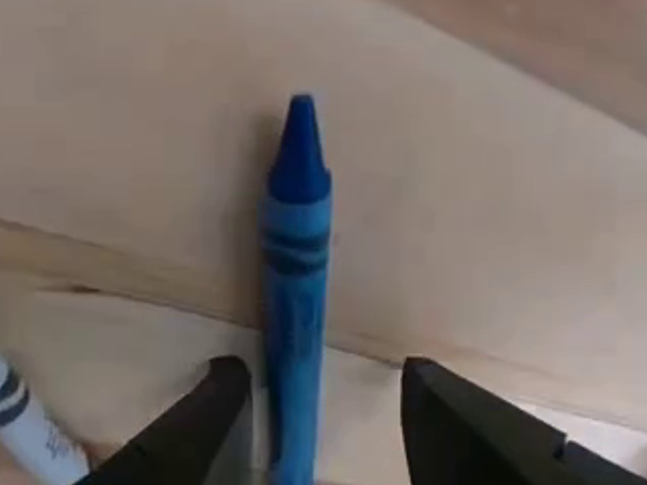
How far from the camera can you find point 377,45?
0.253 feet

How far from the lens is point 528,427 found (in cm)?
7.9

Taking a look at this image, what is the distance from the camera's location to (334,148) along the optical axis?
0.278 ft

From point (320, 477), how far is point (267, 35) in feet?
0.31

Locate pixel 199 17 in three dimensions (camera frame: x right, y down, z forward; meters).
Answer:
(-0.013, -0.024, 0.071)

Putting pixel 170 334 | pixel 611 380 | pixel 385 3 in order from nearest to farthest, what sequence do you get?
pixel 385 3
pixel 170 334
pixel 611 380

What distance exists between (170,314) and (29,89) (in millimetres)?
40

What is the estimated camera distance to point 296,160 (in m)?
0.08

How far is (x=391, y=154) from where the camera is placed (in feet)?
0.29

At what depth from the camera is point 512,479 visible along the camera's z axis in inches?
2.66

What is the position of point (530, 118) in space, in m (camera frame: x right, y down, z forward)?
(0.027, -0.016, 0.088)

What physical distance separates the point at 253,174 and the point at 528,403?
0.257 ft

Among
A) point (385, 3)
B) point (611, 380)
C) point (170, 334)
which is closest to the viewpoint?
point (385, 3)

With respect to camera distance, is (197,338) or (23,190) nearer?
(23,190)

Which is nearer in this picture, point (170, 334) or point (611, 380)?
point (170, 334)

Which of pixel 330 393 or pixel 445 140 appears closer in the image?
pixel 445 140

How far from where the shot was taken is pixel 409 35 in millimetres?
77

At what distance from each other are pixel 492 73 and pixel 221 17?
34 millimetres

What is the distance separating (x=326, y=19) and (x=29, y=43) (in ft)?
0.11

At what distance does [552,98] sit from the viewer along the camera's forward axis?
0.283 ft

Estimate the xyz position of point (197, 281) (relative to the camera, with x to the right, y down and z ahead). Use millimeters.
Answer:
(-19, 6, 95)

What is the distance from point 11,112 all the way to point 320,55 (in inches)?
1.42

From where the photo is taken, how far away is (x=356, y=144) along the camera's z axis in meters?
0.09
